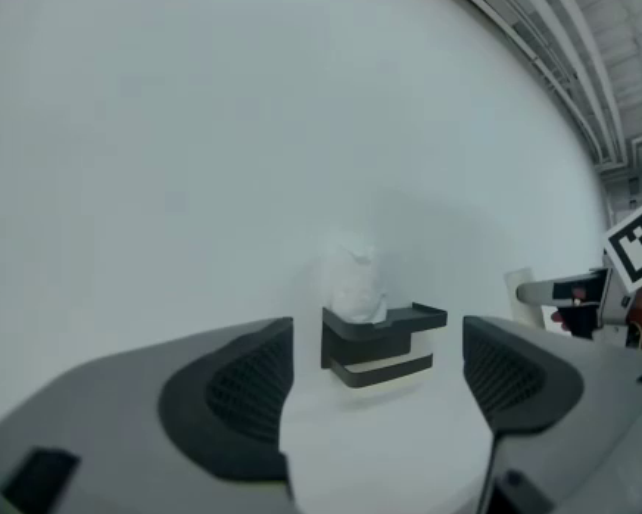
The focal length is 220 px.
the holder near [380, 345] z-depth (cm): 35.9
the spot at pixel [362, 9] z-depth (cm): 34.8
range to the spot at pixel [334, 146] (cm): 33.5
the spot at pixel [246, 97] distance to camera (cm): 29.2
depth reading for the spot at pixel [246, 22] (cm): 27.8
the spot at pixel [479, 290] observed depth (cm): 43.9
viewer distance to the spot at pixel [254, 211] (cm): 30.4
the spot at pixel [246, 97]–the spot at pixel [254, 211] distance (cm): 17.9
